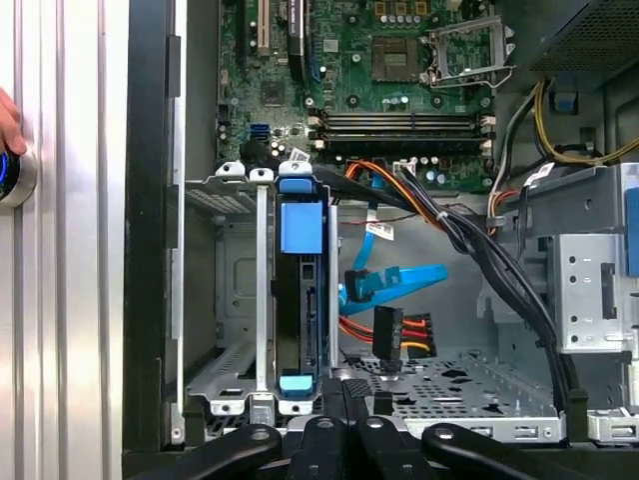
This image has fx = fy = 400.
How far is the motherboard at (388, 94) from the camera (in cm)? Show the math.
True size ~ 24.1 cm
Edges: (220, 92), (491, 96)
Size in the image = sqrt((491 - 220)**2 + (96 - 92)**2) = 271 px
Depth = focal length * true size / size in the image = 400 * 24.1 / 271 = 35.6 cm
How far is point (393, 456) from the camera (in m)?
0.094
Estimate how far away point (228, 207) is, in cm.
31.2
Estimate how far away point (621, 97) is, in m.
0.342
